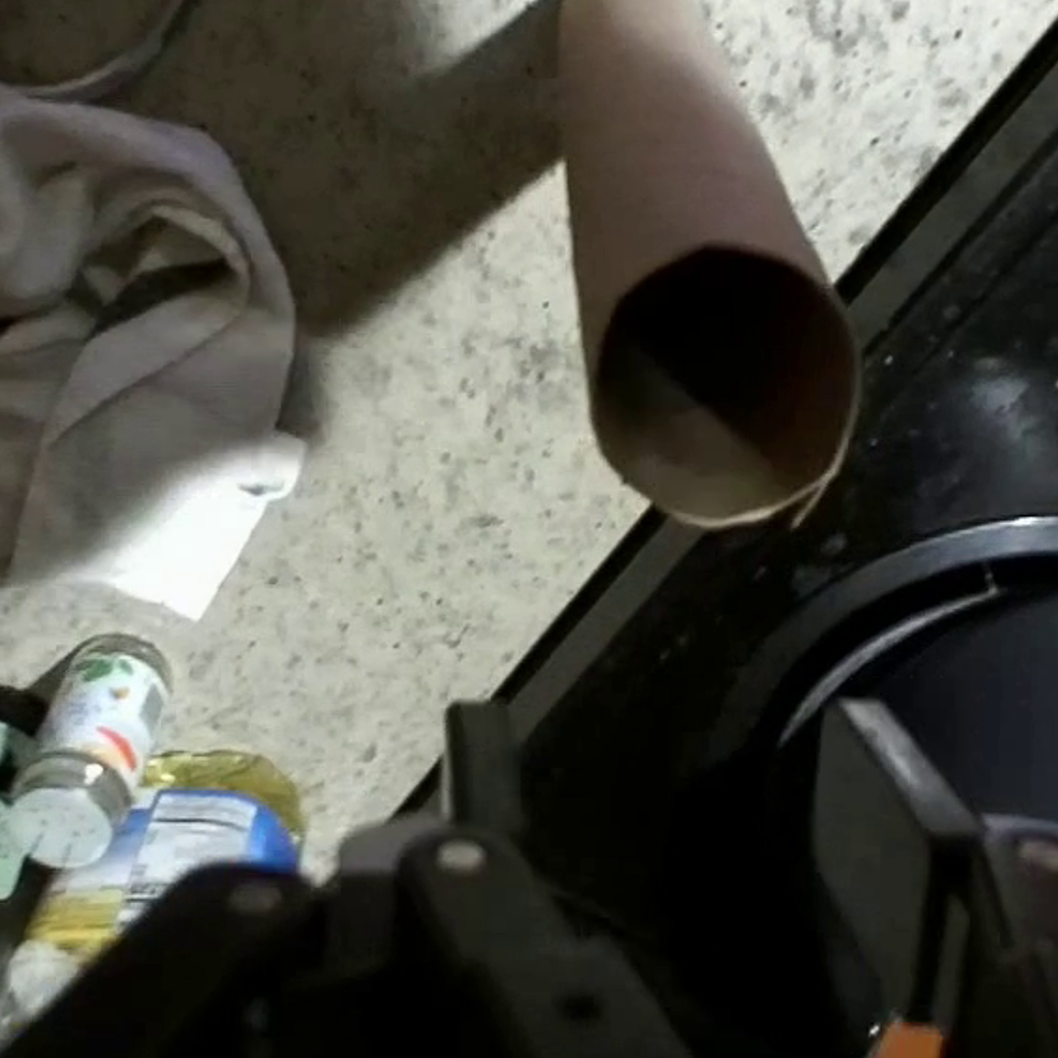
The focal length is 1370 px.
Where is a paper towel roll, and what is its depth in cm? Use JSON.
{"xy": [721, 345], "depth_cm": 26.1}
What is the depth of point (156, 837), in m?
0.569
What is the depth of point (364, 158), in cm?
47.2
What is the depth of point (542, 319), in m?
0.501
